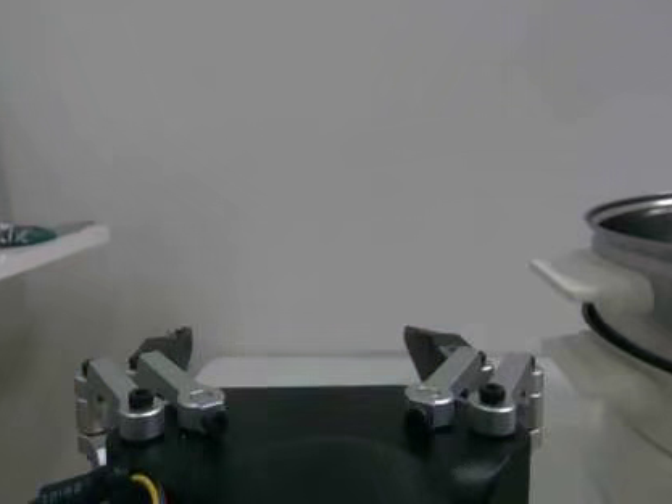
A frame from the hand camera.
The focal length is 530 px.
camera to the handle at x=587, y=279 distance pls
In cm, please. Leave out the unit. 32.2
